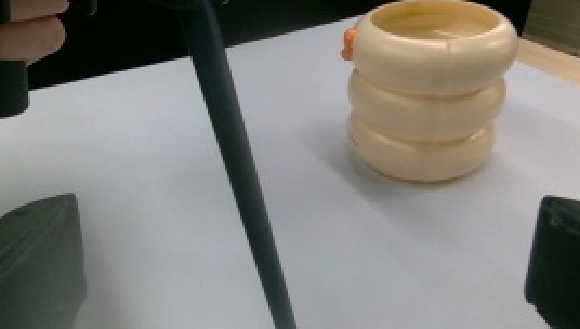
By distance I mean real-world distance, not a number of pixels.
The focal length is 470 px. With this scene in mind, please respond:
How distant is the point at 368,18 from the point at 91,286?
23.9cm

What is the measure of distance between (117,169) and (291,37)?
11.78 inches

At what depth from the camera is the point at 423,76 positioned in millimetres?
275

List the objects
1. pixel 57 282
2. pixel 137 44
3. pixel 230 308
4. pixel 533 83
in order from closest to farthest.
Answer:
1. pixel 57 282
2. pixel 230 308
3. pixel 533 83
4. pixel 137 44

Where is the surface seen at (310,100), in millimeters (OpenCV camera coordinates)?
(18, -58, 436)

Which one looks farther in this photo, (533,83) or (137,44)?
(137,44)

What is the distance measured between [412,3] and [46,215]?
1.025 ft

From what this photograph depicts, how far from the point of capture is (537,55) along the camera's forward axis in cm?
53.5

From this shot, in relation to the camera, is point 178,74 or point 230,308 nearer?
point 230,308

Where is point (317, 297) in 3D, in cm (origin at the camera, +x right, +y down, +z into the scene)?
(1.4, 7.1, 24.9)

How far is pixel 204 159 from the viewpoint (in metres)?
0.367

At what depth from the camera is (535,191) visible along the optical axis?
0.310 meters

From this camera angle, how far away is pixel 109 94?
1.573ft

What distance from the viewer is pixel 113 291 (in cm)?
25.9

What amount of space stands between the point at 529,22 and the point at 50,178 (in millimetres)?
1641

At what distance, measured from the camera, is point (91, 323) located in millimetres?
242

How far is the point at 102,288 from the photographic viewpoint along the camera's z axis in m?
0.261
